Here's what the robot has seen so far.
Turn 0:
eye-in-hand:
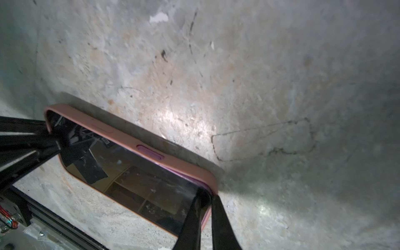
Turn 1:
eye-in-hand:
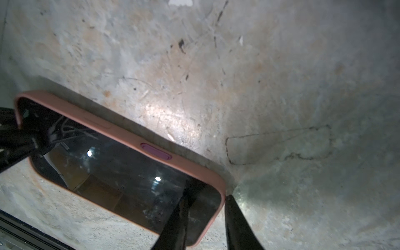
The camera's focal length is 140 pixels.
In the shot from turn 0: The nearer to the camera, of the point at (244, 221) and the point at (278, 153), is the point at (278, 153).
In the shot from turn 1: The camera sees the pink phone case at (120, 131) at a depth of 4 inches.
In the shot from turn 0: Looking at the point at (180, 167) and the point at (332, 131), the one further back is the point at (180, 167).
